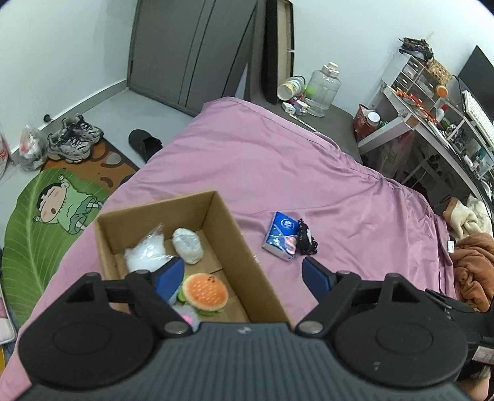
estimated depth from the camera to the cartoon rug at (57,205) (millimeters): 713
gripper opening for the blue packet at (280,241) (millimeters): 52
